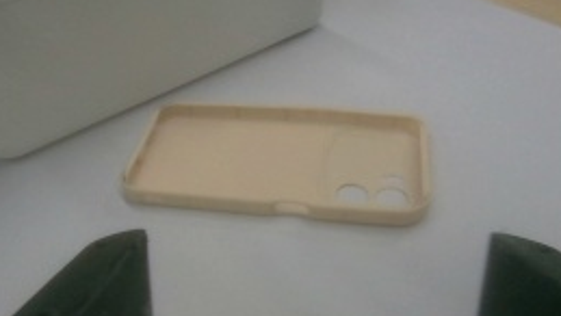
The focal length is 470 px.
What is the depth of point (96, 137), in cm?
29.7
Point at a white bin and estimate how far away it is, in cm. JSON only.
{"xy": [44, 46], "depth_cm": 25.5}
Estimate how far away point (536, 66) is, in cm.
30.8
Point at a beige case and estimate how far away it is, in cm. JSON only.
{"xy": [325, 165], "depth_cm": 26.7}
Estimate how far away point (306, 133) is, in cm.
28.7
